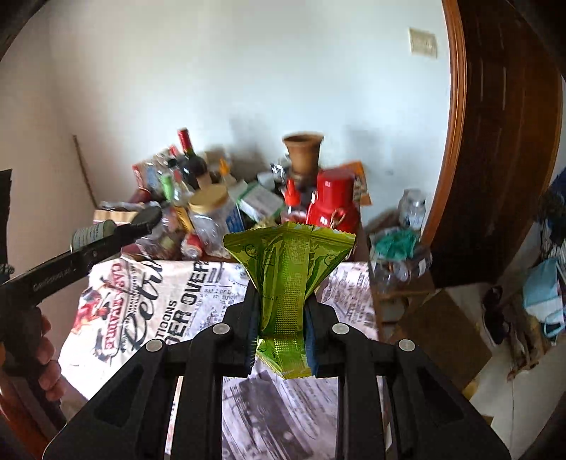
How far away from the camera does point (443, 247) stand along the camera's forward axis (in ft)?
3.785

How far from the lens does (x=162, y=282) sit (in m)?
0.477

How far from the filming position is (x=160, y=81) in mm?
504

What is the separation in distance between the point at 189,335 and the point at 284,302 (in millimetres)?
361

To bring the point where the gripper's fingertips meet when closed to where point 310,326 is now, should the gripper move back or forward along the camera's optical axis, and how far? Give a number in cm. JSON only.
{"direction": "back", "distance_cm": 4.5}

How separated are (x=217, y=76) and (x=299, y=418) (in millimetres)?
807

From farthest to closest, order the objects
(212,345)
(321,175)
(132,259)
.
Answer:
1. (132,259)
2. (321,175)
3. (212,345)

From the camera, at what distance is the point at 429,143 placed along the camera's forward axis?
0.535 m

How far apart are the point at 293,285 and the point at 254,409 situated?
29.4 cm

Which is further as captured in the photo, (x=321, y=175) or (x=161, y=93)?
(x=161, y=93)

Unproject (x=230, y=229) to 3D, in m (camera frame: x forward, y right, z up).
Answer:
(0.478, -0.102, 0.010)

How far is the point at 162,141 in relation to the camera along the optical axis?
65.7cm

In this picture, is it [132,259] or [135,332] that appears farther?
[132,259]

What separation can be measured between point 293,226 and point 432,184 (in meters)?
0.783

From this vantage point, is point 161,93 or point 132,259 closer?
point 132,259

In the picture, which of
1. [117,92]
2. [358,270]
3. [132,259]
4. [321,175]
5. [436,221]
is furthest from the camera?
[436,221]

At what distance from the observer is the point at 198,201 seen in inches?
17.40

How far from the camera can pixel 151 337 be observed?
365 millimetres

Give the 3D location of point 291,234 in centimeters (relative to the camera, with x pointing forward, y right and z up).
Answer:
(10.4, 0.7, 0.0)

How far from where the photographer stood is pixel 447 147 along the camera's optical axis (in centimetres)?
51.6

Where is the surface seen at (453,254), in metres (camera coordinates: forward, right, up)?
(1.194, 1.283, -0.149)

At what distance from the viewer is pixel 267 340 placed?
94 millimetres

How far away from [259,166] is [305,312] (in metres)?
0.657

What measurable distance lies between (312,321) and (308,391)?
27.9cm

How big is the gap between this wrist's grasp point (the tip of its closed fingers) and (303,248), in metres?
0.042

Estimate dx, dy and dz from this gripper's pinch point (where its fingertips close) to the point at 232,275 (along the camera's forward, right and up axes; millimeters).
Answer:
(340, -97, -55)

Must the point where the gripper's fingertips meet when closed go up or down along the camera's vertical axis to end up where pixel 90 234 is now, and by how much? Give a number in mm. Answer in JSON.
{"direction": "up", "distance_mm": 36}
